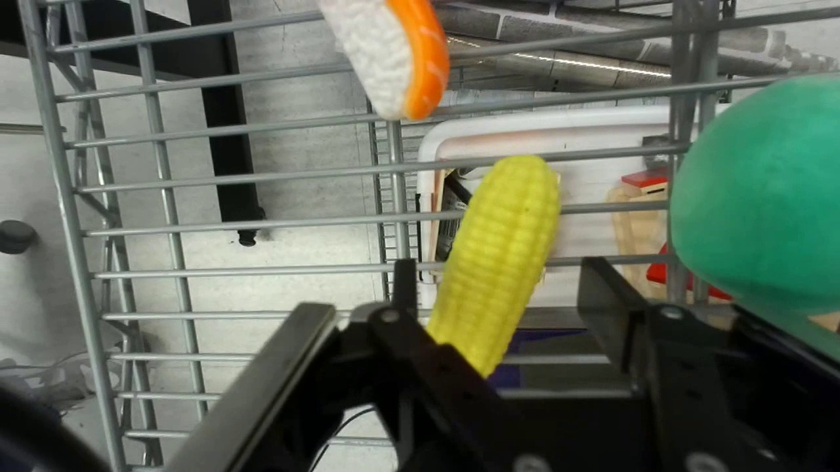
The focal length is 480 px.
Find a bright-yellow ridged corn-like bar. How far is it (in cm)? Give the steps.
Pixel: (495, 262)
Endpoints: (452, 243), (540, 279)
Span in the image = sqrt((540 - 452)^2 + (279 - 243)^2) = 95 px
True span ≈ 3.1 cm
Depth = focal length * true span / span in the image = 480 * 3.1 / 95 = 15.7 cm
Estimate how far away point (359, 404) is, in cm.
10.1
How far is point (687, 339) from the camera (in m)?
0.117
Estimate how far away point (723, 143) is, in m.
0.129
